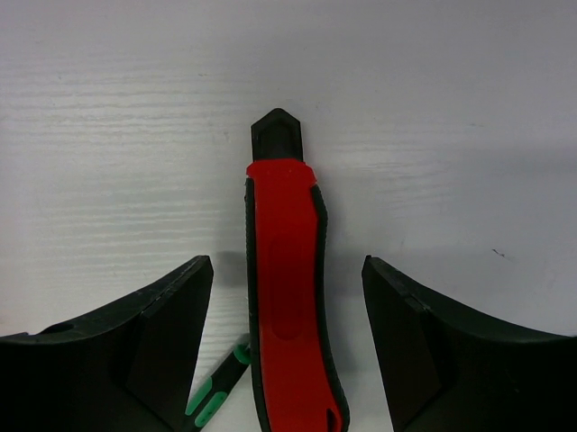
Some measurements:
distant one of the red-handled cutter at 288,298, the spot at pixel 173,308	red-handled cutter at 288,298
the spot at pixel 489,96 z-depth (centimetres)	14.4
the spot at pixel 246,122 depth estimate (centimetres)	14.9
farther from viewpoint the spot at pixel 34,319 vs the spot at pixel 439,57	spot at pixel 34,319
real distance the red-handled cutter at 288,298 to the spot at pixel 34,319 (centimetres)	12.8
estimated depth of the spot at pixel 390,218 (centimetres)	15.4
